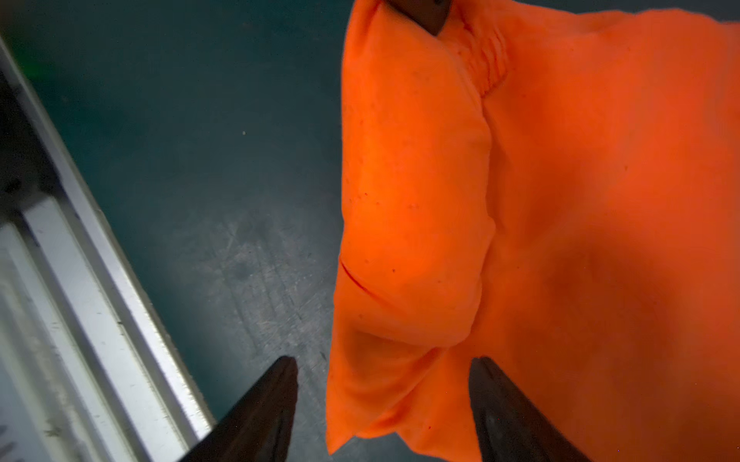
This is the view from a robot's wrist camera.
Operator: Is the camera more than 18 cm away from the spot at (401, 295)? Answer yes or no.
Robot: No.
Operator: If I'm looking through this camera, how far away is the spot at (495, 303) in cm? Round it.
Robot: 16
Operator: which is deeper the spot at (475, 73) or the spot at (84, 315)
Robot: spot at (84, 315)
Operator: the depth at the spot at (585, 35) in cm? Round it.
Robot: 15
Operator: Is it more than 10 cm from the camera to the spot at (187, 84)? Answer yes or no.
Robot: Yes.
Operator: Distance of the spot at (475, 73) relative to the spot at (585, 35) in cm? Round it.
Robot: 7
